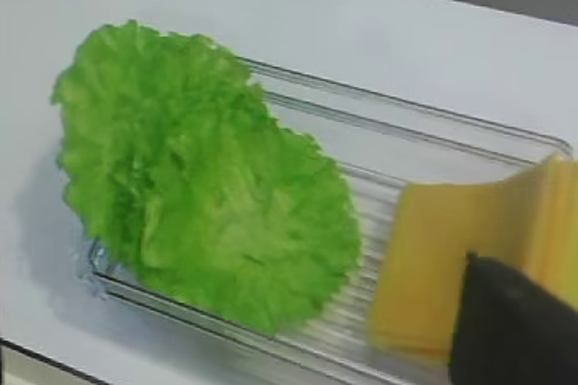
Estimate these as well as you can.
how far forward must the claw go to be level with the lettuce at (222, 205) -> That'd be 23.9cm.
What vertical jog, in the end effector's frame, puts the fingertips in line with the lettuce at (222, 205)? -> Move 9.4cm down.
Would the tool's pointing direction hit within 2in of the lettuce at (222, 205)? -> no
